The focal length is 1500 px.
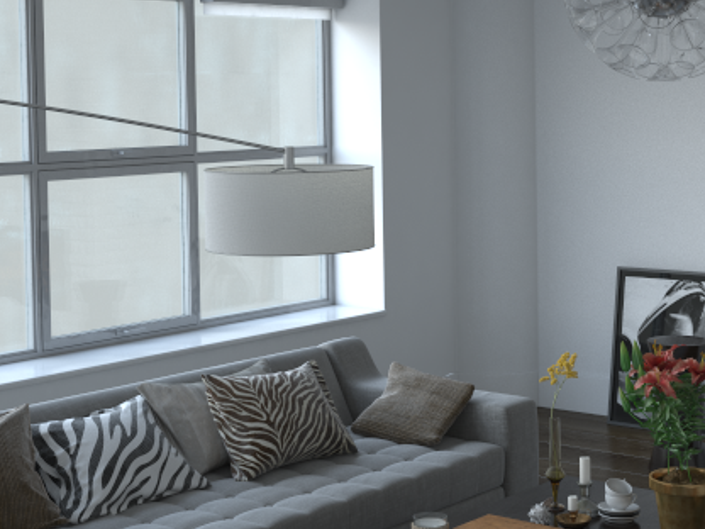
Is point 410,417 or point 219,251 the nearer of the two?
point 219,251

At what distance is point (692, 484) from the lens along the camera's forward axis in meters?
4.15

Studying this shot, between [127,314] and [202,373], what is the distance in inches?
860

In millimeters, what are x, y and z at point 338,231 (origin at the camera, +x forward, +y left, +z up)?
(3663, 34, 82)

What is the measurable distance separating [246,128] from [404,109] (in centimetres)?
2190

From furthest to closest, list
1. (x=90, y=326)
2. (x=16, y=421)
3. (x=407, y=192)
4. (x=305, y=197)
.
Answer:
(x=90, y=326)
(x=407, y=192)
(x=16, y=421)
(x=305, y=197)

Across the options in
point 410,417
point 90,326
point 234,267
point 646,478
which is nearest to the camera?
point 410,417

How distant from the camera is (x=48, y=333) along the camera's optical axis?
627 cm

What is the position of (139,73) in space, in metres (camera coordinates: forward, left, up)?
(26.97, 3.82, 3.43)

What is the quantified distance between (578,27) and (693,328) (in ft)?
11.3

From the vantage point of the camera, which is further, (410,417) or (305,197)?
(410,417)

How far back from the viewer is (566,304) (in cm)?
780

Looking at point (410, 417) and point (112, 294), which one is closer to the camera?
point (410, 417)

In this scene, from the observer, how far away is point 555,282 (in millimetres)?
7831

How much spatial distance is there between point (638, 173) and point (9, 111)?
1861 centimetres

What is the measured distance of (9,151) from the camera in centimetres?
2486

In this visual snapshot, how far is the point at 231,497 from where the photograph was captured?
15.8 feet

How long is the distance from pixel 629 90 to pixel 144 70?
20.7 meters

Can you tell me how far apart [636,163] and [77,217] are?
63.8 ft

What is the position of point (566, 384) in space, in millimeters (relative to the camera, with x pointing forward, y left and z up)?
(7831, -1113, -616)

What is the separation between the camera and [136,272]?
26838 millimetres

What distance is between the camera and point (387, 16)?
7.32 m

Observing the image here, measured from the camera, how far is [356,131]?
24.4 ft
